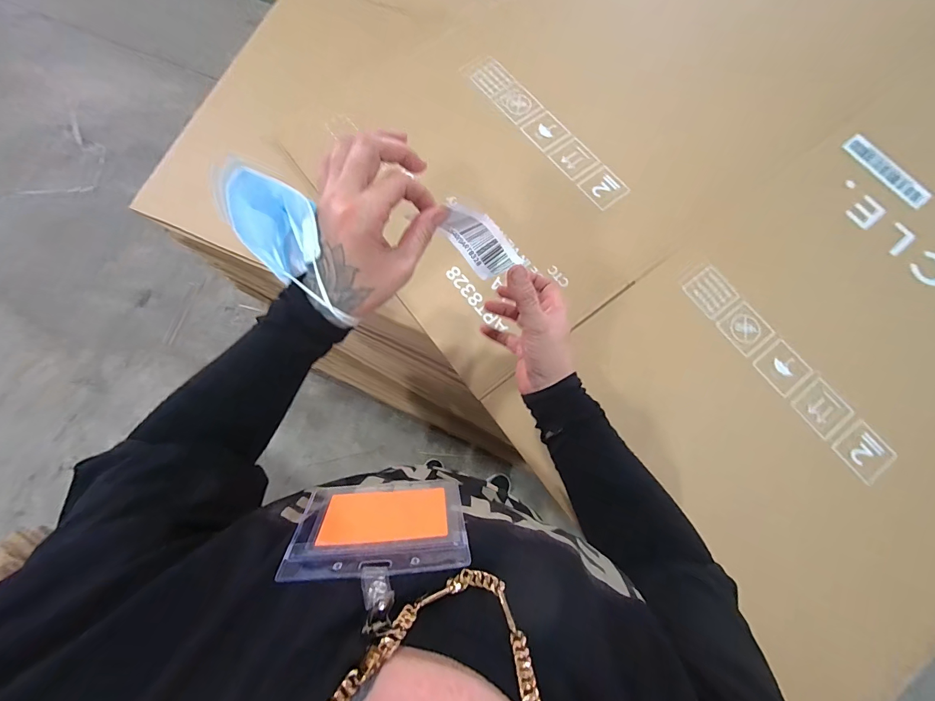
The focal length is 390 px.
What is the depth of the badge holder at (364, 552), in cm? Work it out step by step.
Edges: (282, 558), (470, 557)
True size ≈ 11.1 cm
Apparent size = √((470 - 282)² + (558 - 557)²) = 188 px
Depth = focal length × true size / apparent size = 390 × 11.1 / 188 = 23.0 cm
